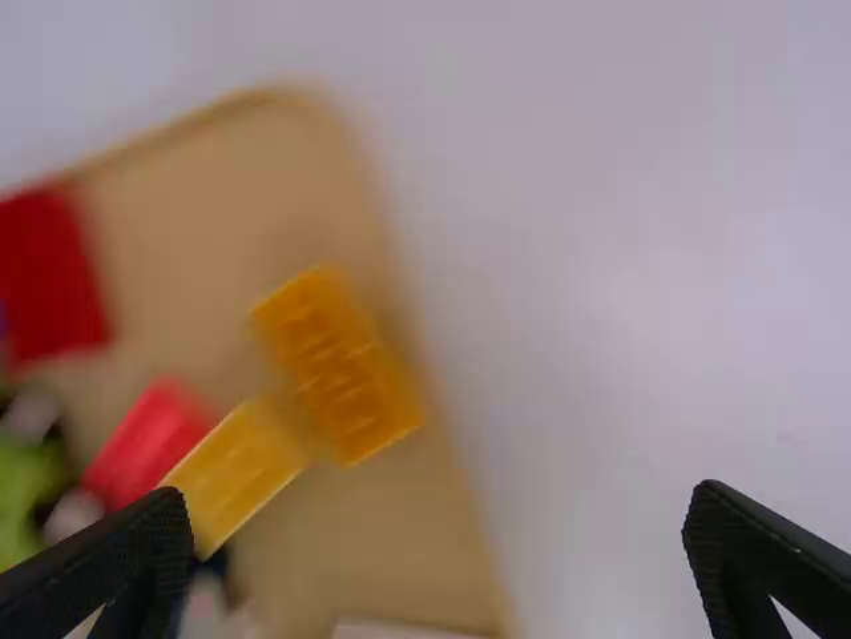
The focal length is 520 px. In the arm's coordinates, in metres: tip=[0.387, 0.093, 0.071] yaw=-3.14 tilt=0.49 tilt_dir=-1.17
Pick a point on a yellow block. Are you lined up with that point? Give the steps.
Yellow block: pixel (314, 332)
Where the gripper would land: (493, 414)
Error right in the image ≈ -0.057 m
Error up in the image ≈ 0.031 m
Image right, in the arm's axes = (cos(yaw), sin(yaw)) = (cos(-3.14), sin(-3.14)) = (-1.000, -0.002)
Image up, in the arm's axes = (-sin(yaw), cos(yaw)) = (0.002, -1.000)
Move = error right × image right + error up × image up = -0.057 × (-1.000, -0.002) + 0.031 × (0.002, -1.000) = (0.057, -0.031) m
New position = tip + move = (0.387, 0.093) + (0.057, -0.031) = (0.444, 0.062) m
Length of the move = √(0.057² + (-0.031)²) = 0.065 m
Lined up (within 0.02 m)? 0.065 ≥ 0.02, so no
